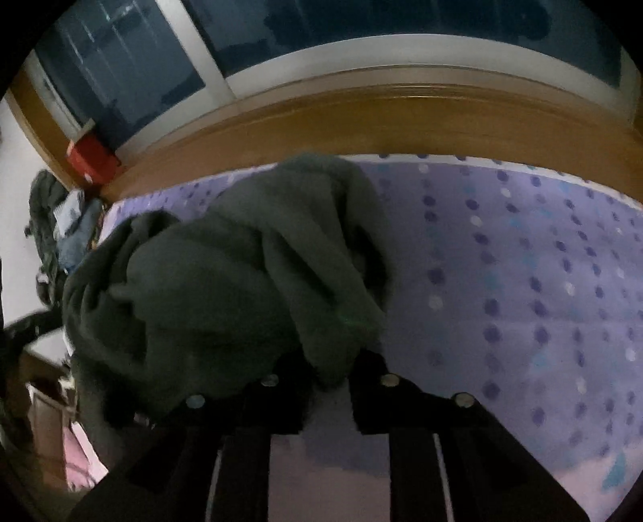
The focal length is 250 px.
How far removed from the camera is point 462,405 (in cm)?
6.4

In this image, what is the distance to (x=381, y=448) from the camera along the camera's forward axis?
0.374 ft

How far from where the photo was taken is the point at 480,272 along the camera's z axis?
14.9cm

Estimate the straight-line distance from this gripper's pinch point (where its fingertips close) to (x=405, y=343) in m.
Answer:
0.051

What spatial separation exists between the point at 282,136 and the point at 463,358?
261 mm

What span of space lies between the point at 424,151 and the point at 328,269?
0.185 metres

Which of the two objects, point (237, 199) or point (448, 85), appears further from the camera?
point (448, 85)

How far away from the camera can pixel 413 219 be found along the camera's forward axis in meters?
0.187

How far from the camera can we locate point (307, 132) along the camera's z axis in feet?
0.741

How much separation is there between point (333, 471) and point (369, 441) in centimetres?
3.1

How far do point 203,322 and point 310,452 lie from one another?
10.3cm

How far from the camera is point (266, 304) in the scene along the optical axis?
106 millimetres

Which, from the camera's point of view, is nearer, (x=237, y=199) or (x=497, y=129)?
(x=237, y=199)

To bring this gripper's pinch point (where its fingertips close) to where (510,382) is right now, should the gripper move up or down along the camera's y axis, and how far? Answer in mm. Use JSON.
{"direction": "down", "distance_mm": 32}

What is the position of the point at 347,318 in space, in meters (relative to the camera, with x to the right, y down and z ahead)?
(0.009, 0.020, 0.102)

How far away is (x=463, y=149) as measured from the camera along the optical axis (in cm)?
19.1

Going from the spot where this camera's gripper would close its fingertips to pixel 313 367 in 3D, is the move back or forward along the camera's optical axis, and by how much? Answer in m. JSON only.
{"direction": "back", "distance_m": 0.032}

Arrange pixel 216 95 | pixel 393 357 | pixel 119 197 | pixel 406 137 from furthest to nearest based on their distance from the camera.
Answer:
pixel 119 197 > pixel 216 95 > pixel 406 137 > pixel 393 357

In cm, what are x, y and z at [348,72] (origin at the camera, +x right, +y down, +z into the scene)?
(2.8, -23.7, 22.4)

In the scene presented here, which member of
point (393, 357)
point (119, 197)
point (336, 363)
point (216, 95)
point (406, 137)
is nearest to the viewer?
point (336, 363)

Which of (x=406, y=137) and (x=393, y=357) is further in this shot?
(x=406, y=137)

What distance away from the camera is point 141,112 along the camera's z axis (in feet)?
1.085

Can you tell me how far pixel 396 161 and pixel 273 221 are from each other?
17.5 centimetres

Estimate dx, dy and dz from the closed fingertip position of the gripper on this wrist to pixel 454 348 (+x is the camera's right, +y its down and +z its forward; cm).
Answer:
(7.8, 1.1, 0.2)

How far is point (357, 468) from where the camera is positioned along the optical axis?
0.364 feet

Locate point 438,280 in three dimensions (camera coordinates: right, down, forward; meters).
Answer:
(0.078, 0.006, 0.157)

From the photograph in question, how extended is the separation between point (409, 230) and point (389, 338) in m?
0.086
